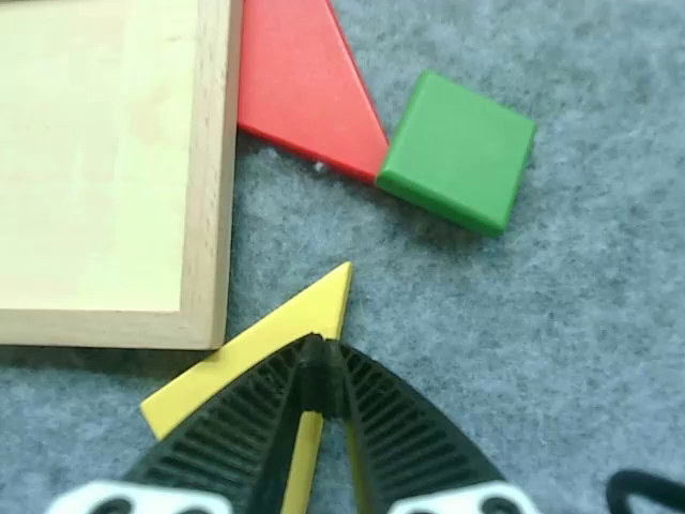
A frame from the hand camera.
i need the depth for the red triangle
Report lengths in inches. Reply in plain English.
5.5in.
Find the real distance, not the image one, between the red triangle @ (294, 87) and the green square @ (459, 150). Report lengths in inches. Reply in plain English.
roughly 2.0in
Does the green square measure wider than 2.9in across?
no
